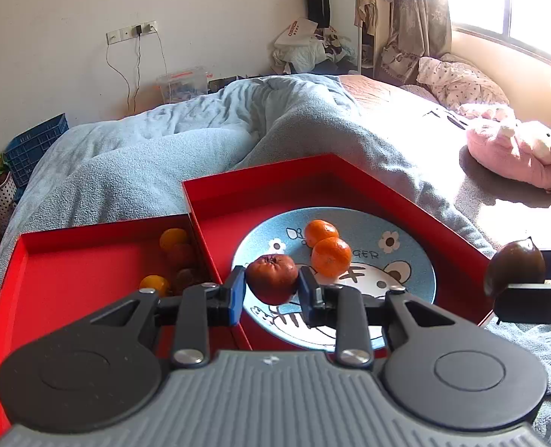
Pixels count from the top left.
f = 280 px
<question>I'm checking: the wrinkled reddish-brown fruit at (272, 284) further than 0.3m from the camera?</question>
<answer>no</answer>
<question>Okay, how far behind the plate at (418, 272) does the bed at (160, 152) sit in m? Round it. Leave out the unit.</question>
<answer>0.17</answer>
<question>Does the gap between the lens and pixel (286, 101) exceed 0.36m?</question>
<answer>yes</answer>
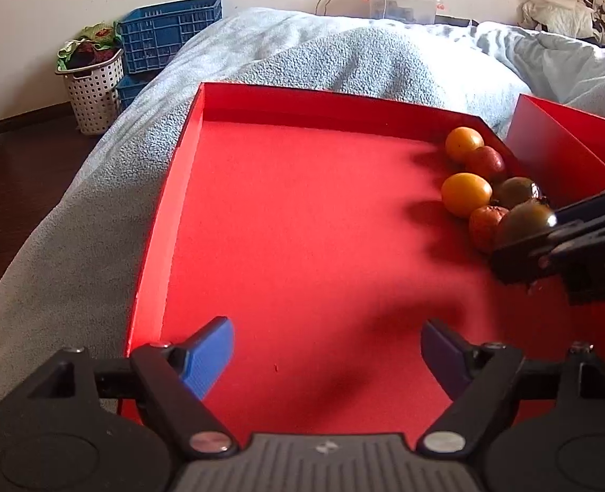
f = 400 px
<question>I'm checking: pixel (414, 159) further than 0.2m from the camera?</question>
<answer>yes</answer>
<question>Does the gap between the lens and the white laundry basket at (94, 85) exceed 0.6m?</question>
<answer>yes</answer>
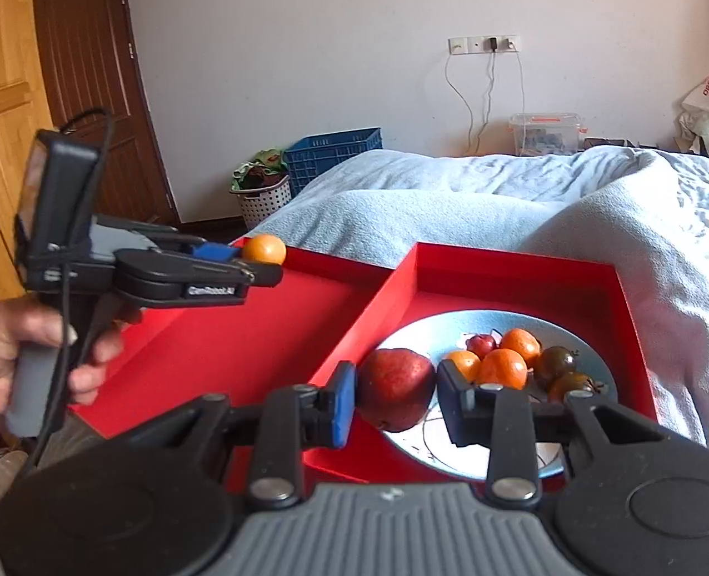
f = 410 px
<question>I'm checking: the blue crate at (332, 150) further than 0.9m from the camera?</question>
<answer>yes</answer>
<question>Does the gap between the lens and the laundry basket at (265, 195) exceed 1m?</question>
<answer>yes</answer>
